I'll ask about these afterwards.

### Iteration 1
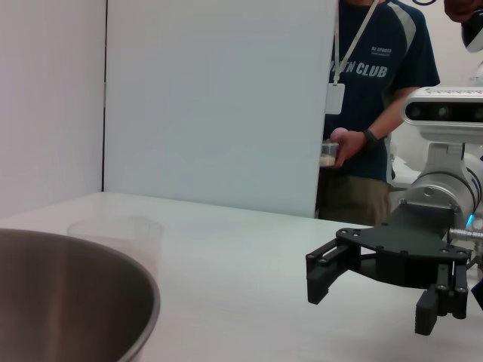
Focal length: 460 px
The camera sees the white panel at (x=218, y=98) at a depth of seventy-nine centimetres.
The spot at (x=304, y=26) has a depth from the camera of seventy-four centimetres.
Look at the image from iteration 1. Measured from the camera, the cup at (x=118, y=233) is sixty-one centimetres away.
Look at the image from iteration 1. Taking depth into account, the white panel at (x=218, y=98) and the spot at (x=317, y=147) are nineteen centimetres apart.

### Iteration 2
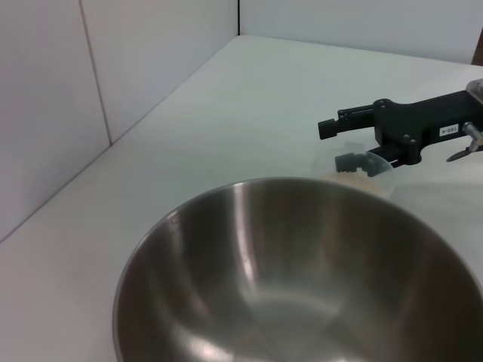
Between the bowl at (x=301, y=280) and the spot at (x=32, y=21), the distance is thirty-three centimetres.
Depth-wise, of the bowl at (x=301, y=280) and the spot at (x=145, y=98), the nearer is the bowl at (x=301, y=280).
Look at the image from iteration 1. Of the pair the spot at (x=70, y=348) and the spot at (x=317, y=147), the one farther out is the spot at (x=317, y=147).
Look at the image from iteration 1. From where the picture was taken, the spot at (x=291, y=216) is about seventy-seven centimetres away.

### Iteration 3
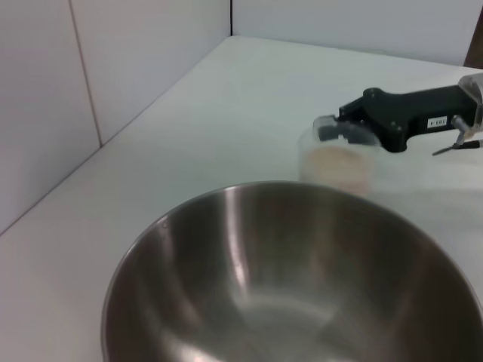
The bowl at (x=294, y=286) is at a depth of thirty-nine centimetres.
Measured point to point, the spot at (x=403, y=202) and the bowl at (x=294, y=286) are seventeen centimetres apart.
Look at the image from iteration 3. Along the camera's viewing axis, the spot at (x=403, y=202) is forty-eight centimetres out.

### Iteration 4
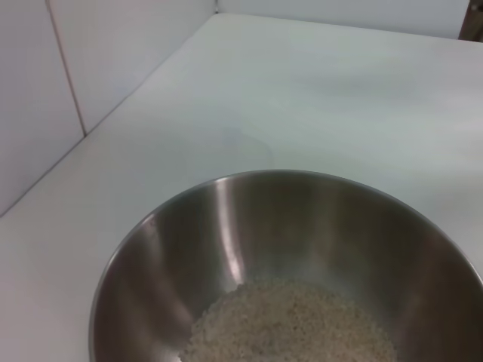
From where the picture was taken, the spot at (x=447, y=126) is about fifty-four centimetres away.
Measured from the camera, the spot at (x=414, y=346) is thirty-two centimetres away.
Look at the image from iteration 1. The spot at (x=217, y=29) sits seventy-eight centimetres from the camera.
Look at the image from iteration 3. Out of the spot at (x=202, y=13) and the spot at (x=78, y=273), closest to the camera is the spot at (x=78, y=273).
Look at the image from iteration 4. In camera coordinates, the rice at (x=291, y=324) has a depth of thirty-four centimetres.
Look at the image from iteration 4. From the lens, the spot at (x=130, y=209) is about forty-four centimetres away.
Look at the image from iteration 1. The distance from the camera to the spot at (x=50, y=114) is seventy-one centimetres.
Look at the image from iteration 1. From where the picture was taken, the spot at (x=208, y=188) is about eighty-two centimetres away.
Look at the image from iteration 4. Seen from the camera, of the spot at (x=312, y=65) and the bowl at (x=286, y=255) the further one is the spot at (x=312, y=65).
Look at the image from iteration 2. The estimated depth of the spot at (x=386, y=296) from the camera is thirty-six centimetres.
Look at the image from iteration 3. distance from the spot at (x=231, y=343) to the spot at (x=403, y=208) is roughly twenty-three centimetres
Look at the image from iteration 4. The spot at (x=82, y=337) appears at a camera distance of thirty-four centimetres.
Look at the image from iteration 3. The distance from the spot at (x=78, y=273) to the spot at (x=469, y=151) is forty-six centimetres.
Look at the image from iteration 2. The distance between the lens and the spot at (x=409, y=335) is thirty-four centimetres.
